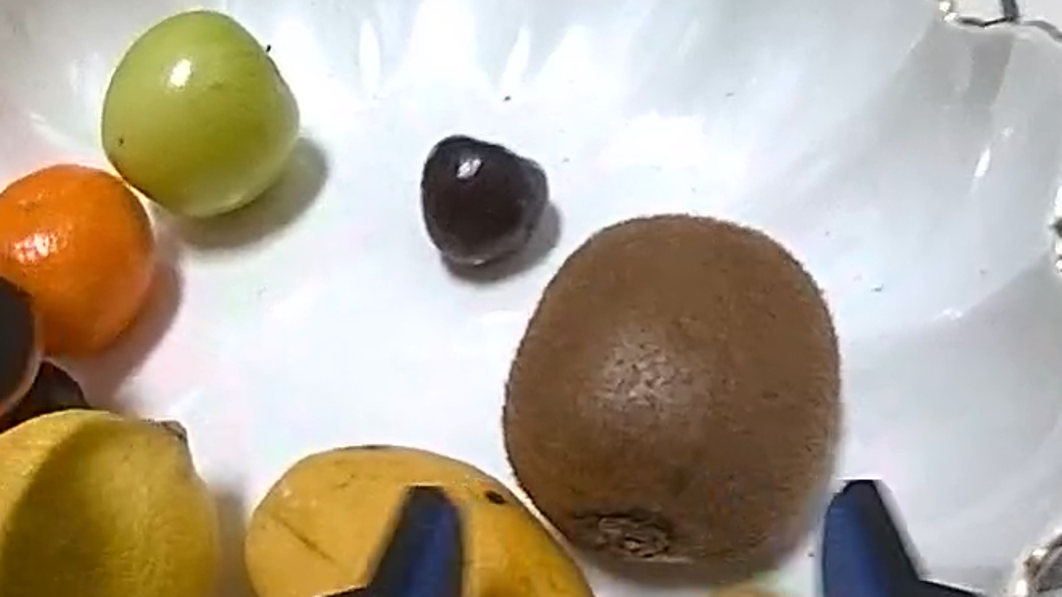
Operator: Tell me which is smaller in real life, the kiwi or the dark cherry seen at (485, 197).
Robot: The dark cherry.
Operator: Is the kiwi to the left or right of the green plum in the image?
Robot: Right.
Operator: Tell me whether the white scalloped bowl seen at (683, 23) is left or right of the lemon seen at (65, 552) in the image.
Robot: Right.
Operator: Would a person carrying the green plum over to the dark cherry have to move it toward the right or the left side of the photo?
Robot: Right.
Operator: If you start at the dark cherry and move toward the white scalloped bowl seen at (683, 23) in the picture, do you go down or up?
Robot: Up.
